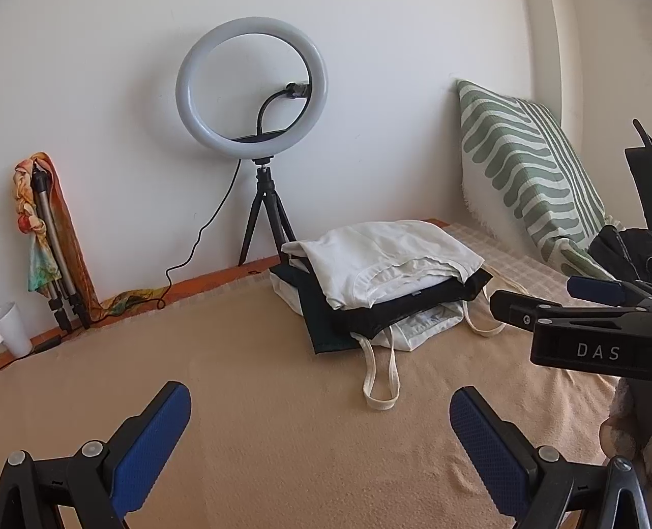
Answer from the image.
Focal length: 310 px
For this image, is the camera closer to the peach blanket located at (262,448) or not, when compared with the point at (389,91)? -> Yes.
does the point at (96,240) sit further than 20 cm away from the lens -> Yes.
Along the viewing direction, how far away is the point at (503,249)? No need to be exact. -> The camera is 64 cm from the point at (503,249).
Range to the point at (136,105)? No need to be exact. -> About 42 cm from the camera.
At what distance from the camera does the point at (62,340) appear? No need to be exact. -> I'd say 41 cm.
